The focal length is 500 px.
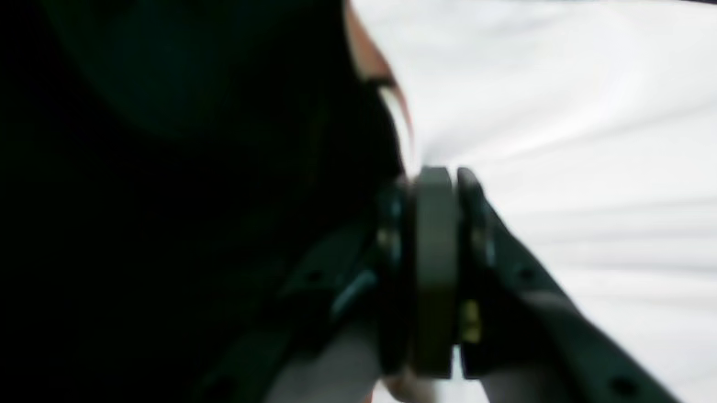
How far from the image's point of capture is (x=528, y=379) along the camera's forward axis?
0.073 meters

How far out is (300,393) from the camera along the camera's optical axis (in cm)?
6.9

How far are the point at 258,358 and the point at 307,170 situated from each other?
0.129 metres

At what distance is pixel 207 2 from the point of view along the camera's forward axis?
20.5cm

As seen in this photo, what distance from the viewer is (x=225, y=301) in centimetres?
19.1

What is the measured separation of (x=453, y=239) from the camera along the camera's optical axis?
0.097m

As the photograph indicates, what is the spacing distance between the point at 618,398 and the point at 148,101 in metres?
0.194

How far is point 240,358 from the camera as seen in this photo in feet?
0.226

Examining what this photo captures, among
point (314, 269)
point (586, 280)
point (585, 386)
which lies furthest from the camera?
point (586, 280)

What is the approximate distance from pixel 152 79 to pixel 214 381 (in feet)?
0.541

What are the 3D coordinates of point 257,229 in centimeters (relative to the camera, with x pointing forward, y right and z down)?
(19.3, -3.7, 1.1)

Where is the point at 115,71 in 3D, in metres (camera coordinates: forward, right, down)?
(0.204, -0.090, -0.049)

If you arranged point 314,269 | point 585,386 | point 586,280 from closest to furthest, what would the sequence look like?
point 585,386, point 314,269, point 586,280

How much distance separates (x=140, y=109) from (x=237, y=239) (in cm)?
6.2

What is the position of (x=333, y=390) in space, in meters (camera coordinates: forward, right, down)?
(0.080, -0.004, 0.030)

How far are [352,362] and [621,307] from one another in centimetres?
12.0

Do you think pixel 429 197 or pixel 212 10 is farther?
pixel 212 10

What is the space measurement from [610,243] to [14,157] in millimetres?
221

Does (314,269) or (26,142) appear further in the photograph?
(26,142)

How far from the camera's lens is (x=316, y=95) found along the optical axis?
7.73 inches

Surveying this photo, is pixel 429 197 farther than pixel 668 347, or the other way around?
pixel 668 347

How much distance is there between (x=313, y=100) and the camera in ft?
0.644

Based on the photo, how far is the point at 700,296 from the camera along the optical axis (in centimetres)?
16.0
